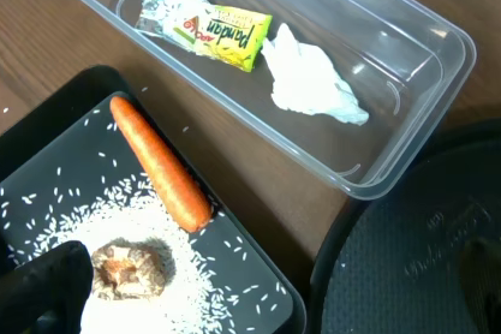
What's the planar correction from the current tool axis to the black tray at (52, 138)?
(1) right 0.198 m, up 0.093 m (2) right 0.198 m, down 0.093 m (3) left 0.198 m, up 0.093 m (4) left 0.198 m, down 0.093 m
(4) left 0.198 m, down 0.093 m
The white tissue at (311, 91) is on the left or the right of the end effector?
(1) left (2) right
(2) right
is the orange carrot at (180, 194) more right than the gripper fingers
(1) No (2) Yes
(1) No
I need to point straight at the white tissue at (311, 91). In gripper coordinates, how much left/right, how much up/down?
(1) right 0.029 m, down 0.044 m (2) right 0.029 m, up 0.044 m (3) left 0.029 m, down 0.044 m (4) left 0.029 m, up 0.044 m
(1) right 0.029 m, down 0.044 m
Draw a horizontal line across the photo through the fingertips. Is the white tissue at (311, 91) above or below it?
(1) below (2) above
(2) above
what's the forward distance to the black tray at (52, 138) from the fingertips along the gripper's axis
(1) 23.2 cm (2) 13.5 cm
(1) 23.2 cm
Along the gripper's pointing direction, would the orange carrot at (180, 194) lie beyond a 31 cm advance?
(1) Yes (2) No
(2) No
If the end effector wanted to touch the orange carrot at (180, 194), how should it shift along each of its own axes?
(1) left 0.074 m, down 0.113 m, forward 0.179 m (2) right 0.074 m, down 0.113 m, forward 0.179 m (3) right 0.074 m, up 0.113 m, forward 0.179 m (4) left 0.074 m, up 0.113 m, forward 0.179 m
(1) left 0.074 m, down 0.113 m, forward 0.179 m
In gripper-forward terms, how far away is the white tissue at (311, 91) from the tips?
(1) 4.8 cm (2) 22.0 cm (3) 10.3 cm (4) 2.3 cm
(2) 22.0 cm
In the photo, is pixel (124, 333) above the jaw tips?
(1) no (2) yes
(1) no
